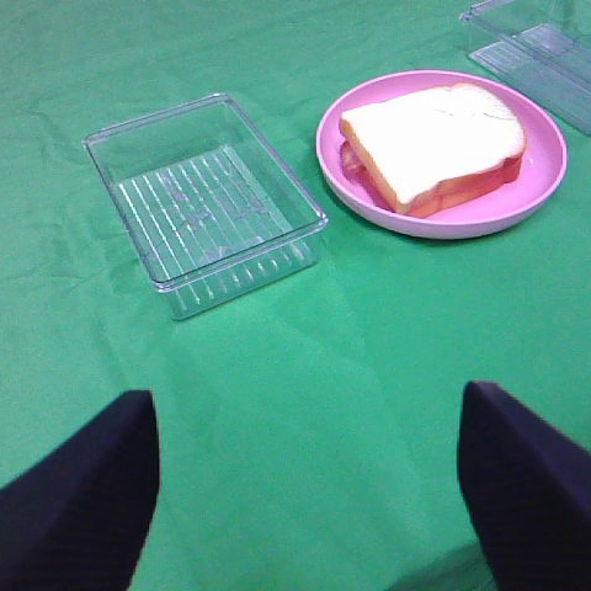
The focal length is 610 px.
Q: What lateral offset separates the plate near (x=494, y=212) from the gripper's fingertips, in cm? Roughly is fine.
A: 16 centimeters right, roughly.
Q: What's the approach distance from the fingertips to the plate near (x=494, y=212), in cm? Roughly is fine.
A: Roughly 38 centimeters.
